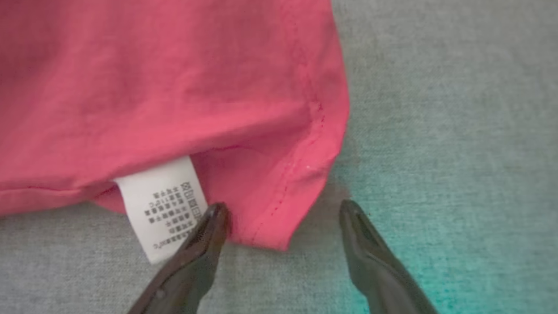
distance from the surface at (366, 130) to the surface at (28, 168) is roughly 128 millimeters
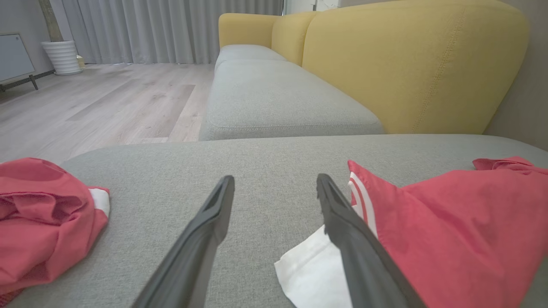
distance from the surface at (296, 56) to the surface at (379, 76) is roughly 1049 millimeters
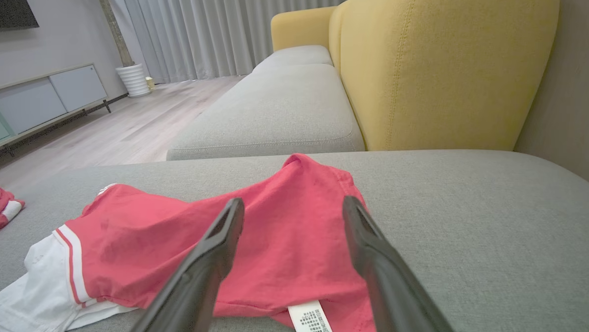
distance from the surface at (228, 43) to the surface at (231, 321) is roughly 4013 millimeters
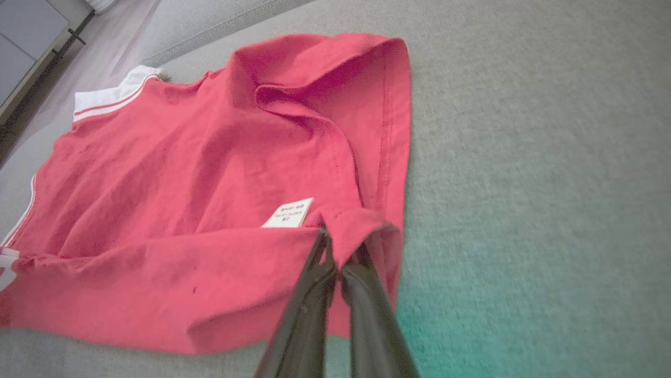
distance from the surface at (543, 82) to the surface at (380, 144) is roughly 104 millimeters
